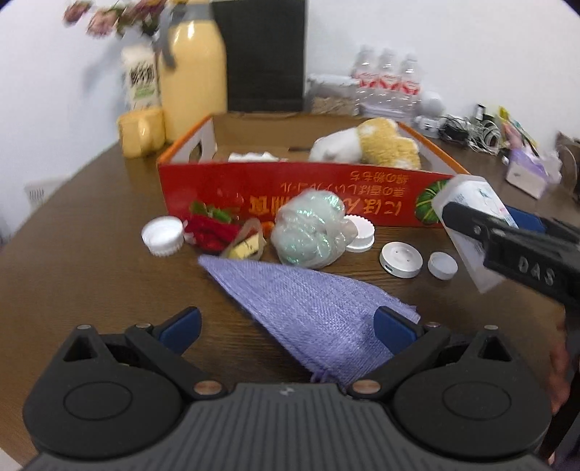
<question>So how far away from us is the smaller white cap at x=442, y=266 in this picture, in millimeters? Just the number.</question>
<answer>218</answer>
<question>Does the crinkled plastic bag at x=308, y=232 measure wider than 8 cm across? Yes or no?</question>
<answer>no</answer>
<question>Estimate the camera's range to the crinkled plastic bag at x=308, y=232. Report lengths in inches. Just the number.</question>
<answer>7.5</answer>
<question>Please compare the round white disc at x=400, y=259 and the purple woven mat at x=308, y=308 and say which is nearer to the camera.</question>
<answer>purple woven mat</answer>
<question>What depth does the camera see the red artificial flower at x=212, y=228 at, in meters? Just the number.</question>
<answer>0.203</answer>
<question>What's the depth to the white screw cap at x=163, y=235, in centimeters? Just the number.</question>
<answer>22.7</answer>
